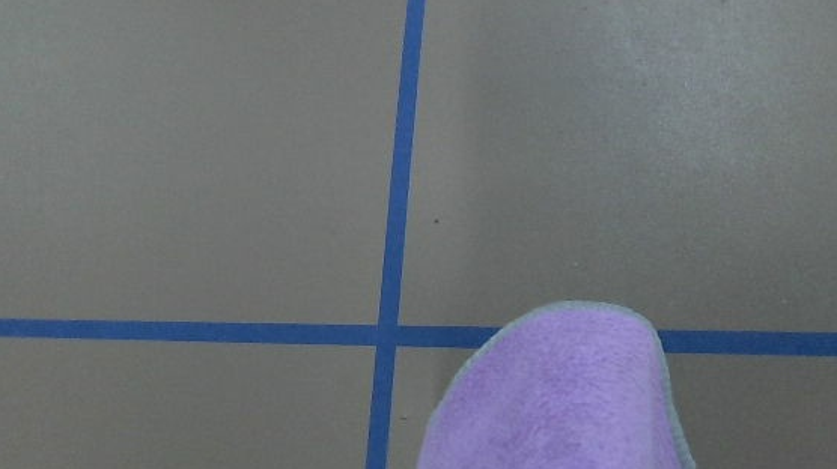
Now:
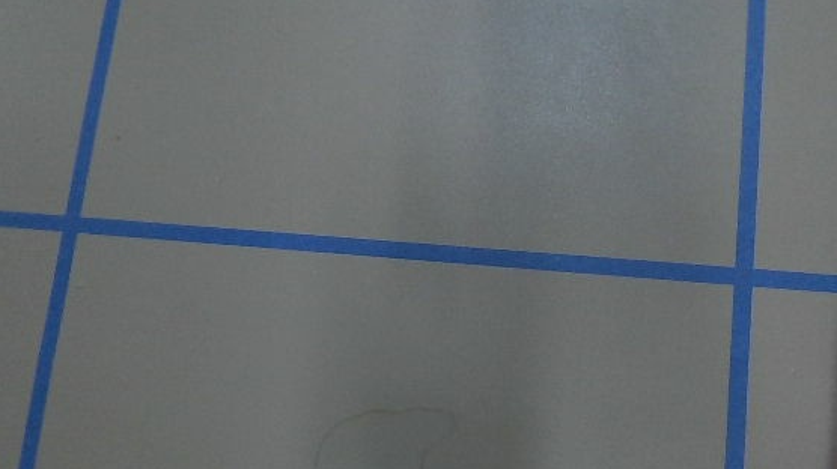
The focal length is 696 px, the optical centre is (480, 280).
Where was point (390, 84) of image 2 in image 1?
[795, 125]
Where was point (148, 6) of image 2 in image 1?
[454, 60]
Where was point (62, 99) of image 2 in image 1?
[359, 181]
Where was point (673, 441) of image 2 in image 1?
out of view
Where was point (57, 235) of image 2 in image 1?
[372, 350]
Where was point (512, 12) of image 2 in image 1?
out of view
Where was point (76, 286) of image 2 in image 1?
[401, 415]
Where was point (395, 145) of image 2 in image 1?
[815, 203]
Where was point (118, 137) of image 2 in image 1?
[434, 222]
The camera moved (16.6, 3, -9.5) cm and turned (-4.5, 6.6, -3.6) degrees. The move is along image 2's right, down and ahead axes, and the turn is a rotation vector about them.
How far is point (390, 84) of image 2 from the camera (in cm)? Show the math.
Match in image 1: (795, 125)
Lens distortion: small
Corrected for the turn = (795, 125) rotated by (4.5, -6.6, 3.6) degrees = (718, 92)
Parallax in x = 718 - 390 = 328 px
Pixels from centre = 718 - 480 = 238 px
Depth = (focal length * move right - pixels from centre * move ahead) / parallax = (696 * 16.6 - 238 * (-9.5)) / 328 = (11553.6 - (-2261)) / 328 = 13814.6 / 328 = 42.1 cm
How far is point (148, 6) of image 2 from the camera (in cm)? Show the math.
Match in image 1: (454, 60)
Lens distortion: small
Corrected for the turn = (454, 60) rotated by (4.5, -6.6, 3.6) degrees = (387, -8)
Parallax in x = 387 - 148 = 239 px
Pixels from centre = 387 - 480 = -93 px
Depth = (focal length * move right - pixels from centre * move ahead) / parallax = (696 * 16.6 - (-93) * (-9.5)) / 239 = (11553.6 - 883.5) / 239 = 10670.1 / 239 = 44.6 cm
